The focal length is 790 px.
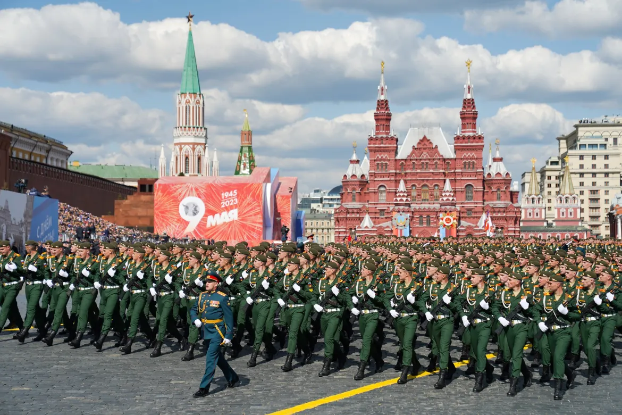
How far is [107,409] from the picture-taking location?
33.4 ft

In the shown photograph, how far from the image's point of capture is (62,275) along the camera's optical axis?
1558cm

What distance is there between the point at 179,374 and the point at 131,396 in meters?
1.75

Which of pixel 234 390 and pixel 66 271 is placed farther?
pixel 66 271

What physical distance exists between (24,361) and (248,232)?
57.2 meters

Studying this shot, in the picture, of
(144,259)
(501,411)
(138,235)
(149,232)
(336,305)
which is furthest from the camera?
(149,232)

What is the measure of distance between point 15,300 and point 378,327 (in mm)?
7585

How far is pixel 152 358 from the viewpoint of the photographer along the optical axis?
1411 cm

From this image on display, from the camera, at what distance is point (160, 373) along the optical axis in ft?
41.8

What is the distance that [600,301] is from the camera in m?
12.7

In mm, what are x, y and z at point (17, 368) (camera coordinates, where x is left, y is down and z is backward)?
(4753, 2607, -12820)

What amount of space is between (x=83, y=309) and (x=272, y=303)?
12.4 feet

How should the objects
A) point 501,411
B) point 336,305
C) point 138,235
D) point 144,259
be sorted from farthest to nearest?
point 138,235
point 144,259
point 336,305
point 501,411

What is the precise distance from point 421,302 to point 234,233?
5846 cm

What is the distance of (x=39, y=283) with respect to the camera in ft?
51.9

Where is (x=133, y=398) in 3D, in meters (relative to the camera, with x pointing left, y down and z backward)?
(2.43, 2.61, -10.82)

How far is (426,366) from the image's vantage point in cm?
1380

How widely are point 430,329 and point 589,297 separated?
2665mm

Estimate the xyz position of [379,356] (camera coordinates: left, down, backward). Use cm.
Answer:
(-115, 251, -1329)

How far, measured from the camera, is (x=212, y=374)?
11094 millimetres

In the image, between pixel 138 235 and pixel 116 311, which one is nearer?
pixel 116 311

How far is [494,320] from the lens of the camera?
1220cm
